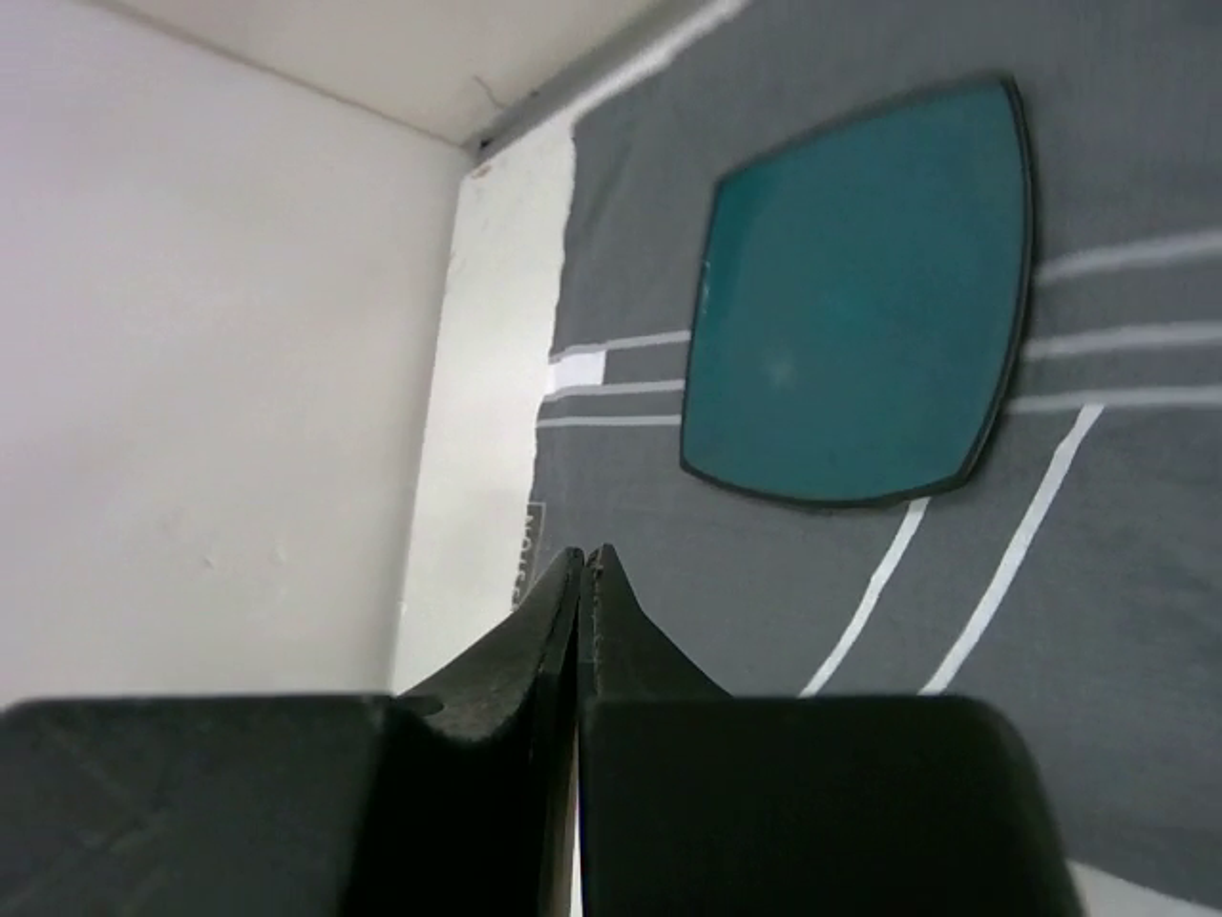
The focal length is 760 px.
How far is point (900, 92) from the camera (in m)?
0.345
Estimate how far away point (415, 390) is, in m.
0.793
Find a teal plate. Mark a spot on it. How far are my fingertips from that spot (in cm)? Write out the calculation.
Where the fingertips would meet: pixel (588, 562), depth ~ 14.9 cm
Teal plate: pixel (863, 304), depth ~ 34.1 cm
Ahead = object depth - fingertip depth = 34.1 - 14.9 = 19.2 cm
Right of the fingertips ~ 11.8 cm
Down from the fingertips ~ -9.1 cm
Total distance = sqrt(ahead**2 + right**2 + down**2) = sqrt(19.2**2 + 11.8**2 + (-9.1)**2) = 24.3 cm
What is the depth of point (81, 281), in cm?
62.1
